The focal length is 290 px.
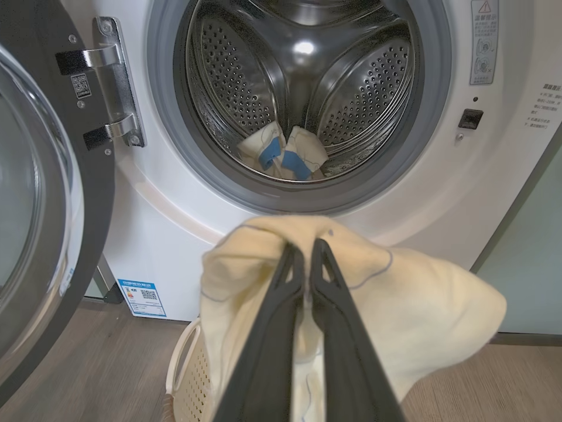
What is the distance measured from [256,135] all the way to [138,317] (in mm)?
476

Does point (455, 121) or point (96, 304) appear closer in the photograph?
point (455, 121)

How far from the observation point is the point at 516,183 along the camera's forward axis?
0.326 metres

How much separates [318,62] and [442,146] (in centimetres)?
37.2

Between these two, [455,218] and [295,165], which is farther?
[295,165]

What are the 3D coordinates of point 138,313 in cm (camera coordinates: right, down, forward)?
(-29.3, 21.1, 61.0)

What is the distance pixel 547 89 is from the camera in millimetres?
256

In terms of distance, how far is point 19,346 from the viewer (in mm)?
217

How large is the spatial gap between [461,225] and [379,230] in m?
0.113

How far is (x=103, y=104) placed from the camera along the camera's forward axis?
0.308 meters

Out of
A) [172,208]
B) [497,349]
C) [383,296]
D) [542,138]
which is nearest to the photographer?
[383,296]

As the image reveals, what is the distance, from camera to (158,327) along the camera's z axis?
0.635 meters

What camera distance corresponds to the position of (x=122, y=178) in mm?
395

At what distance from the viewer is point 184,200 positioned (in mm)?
425

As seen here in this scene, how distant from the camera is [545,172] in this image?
312mm

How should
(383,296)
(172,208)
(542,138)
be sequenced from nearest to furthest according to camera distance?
(383,296) → (542,138) → (172,208)

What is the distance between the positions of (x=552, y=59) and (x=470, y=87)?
76mm

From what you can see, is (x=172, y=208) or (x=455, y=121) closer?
(x=455, y=121)

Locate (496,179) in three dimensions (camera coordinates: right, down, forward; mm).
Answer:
(266, -39, 325)

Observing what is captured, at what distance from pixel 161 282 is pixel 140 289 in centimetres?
5.4

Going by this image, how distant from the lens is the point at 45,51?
23.7 cm

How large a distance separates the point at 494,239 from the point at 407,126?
0.726ft

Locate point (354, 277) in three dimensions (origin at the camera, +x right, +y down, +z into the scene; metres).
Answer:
(0.026, 0.024, 0.101)
